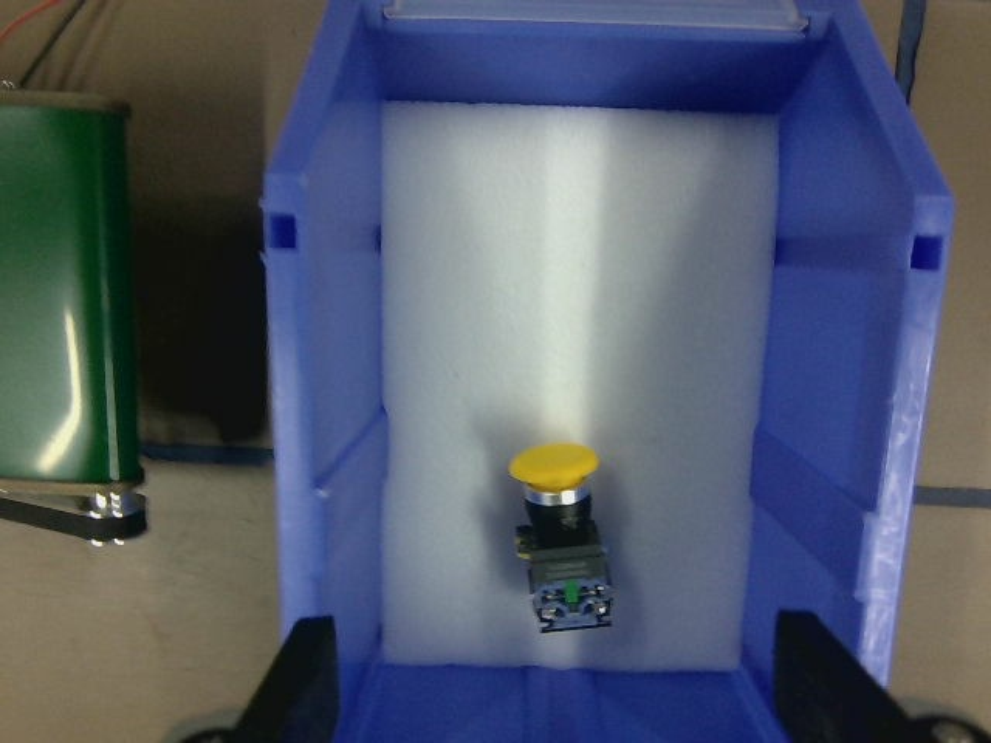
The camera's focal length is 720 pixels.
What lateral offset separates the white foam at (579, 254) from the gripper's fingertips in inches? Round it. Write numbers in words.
Right one inch.
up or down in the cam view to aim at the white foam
Up.
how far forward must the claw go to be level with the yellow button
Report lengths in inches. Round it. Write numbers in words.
Seven inches.
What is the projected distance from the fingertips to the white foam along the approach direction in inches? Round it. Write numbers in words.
Seven inches.
